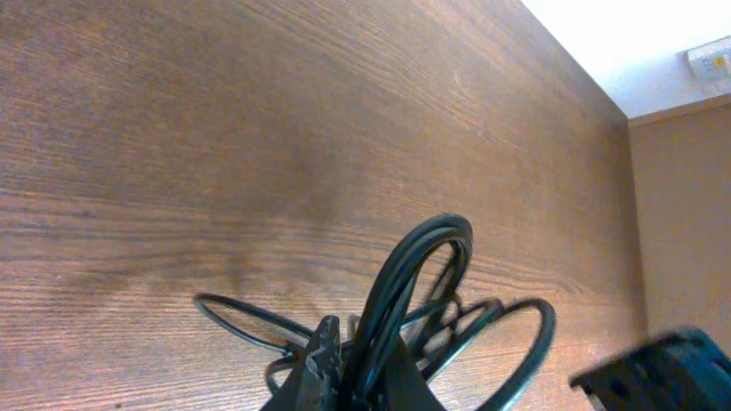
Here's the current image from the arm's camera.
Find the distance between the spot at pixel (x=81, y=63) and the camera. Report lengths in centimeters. 18.1 centimeters
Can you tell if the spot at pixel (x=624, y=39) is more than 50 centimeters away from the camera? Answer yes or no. yes
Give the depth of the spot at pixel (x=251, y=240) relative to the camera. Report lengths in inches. 9.0 inches
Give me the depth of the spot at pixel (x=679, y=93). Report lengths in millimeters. 777 millimeters
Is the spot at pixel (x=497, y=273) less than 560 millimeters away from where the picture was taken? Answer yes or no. yes
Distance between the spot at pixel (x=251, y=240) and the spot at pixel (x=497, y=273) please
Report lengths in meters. 0.288 meters
